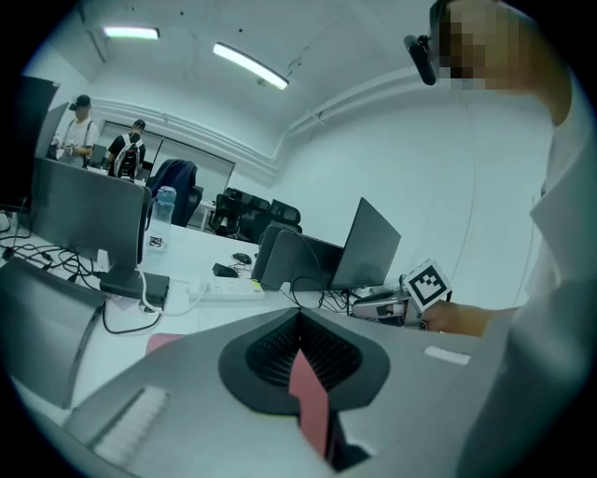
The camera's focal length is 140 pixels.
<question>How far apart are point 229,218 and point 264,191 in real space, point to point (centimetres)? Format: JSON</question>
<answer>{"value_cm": 133.5}</answer>
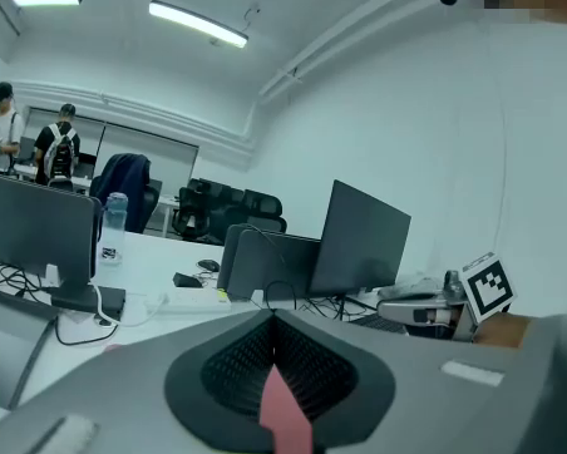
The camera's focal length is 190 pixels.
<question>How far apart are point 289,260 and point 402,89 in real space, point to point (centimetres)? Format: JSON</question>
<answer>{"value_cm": 161.4}</answer>
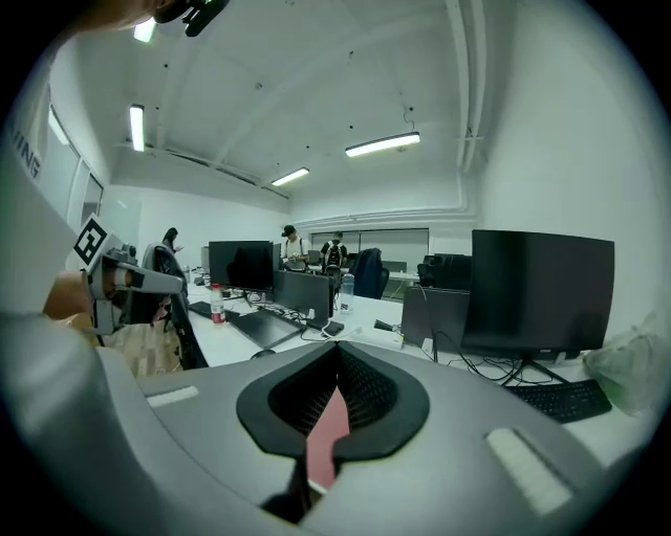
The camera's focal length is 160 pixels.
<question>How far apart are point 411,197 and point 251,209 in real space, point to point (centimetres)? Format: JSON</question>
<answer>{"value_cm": 432.0}</answer>
